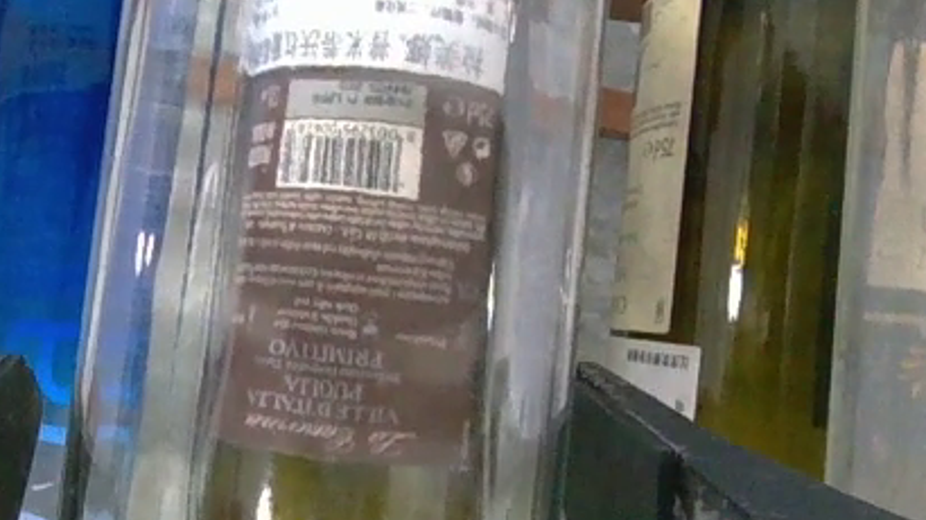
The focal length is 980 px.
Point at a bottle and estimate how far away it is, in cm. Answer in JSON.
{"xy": [351, 417], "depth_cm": 11.9}
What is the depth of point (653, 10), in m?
0.22
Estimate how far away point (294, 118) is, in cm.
12.5
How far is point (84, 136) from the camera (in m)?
0.22
